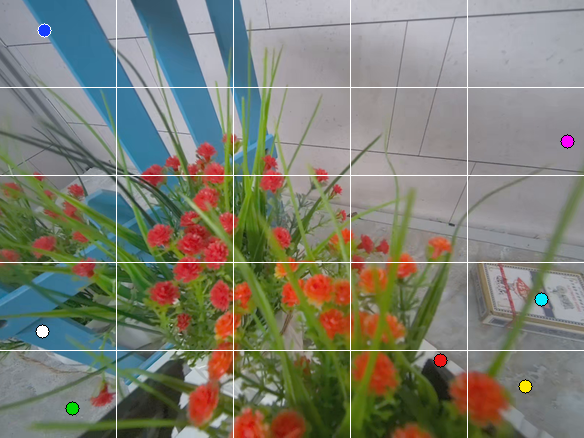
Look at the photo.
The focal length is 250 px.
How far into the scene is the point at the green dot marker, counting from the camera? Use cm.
I'd estimate 24.3 cm.
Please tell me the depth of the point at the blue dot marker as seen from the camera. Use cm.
The point at the blue dot marker sits about 10.7 cm away.
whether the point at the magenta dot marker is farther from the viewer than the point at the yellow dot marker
Yep.
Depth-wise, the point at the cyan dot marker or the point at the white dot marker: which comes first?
I'd say the point at the white dot marker.
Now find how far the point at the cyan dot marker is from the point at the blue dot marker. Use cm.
That's roughly 37.4 cm.
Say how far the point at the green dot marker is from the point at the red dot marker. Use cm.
I'd say 35.3 cm.
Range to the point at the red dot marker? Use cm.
Around 20.3 cm.
